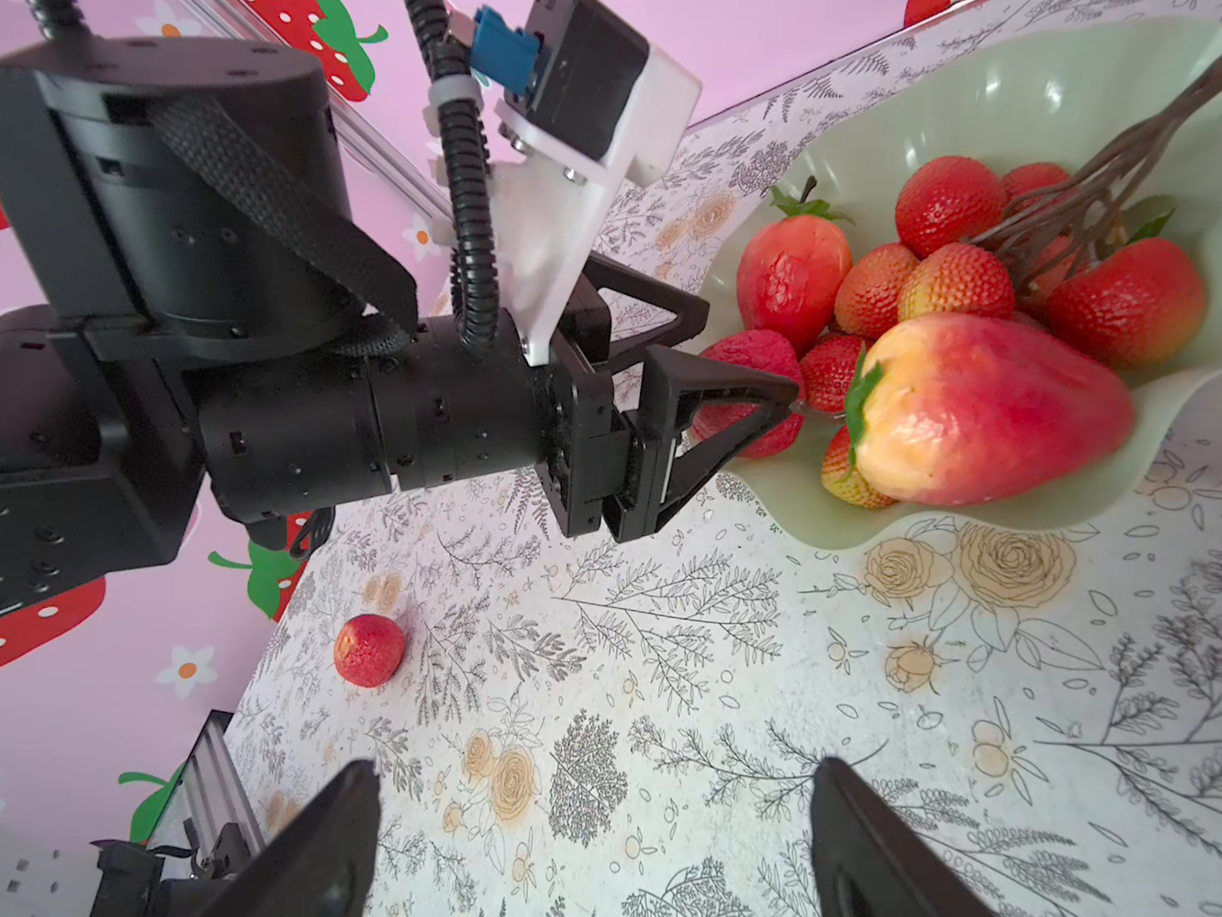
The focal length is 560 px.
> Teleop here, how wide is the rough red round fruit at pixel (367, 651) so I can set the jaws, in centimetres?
5.4 cm.
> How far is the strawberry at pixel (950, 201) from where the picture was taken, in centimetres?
22.3 cm.
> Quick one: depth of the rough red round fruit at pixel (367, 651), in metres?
0.454 m.
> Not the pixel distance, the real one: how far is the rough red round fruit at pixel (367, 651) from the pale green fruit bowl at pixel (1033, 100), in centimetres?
52.0 cm.
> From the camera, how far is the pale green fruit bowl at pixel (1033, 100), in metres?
0.247 m.
